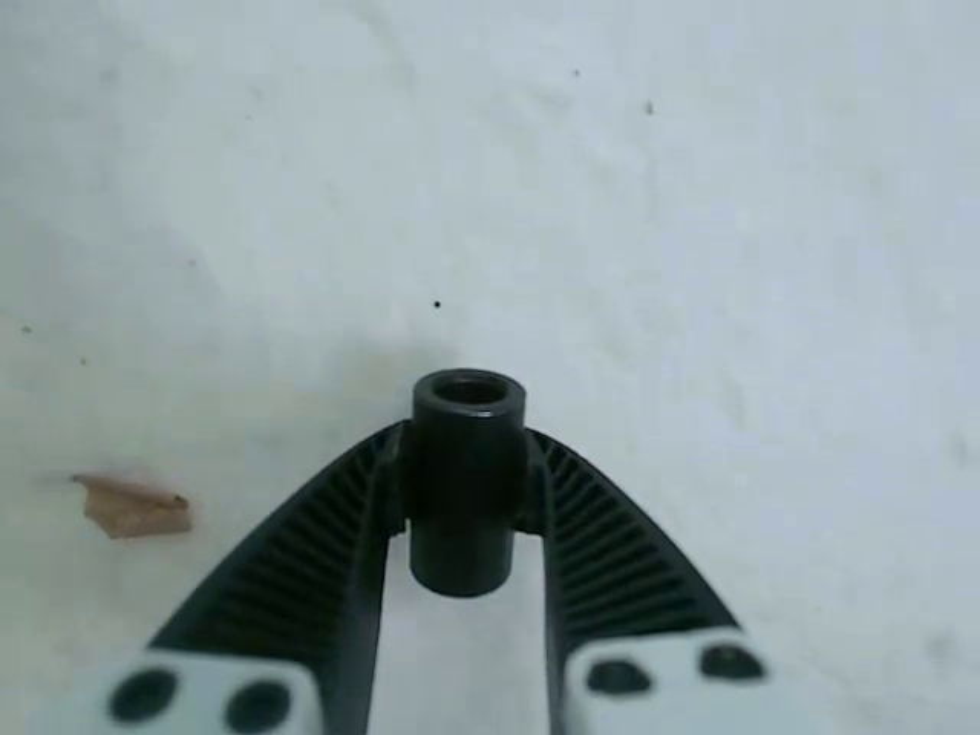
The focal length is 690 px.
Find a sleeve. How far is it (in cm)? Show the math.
Position in the image: (464, 498)
Endpoints: (455, 370), (483, 595)
Span in pixels = √((483 − 455)² + (595 − 370)²) = 227 px
Physical span ≈ 4.1 cm
Depth = focal length × physical span / span in pixels = 690 × 4.1 / 227 = 12.5 cm
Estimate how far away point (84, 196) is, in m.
0.127
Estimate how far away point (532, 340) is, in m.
0.133
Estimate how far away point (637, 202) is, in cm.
13.1
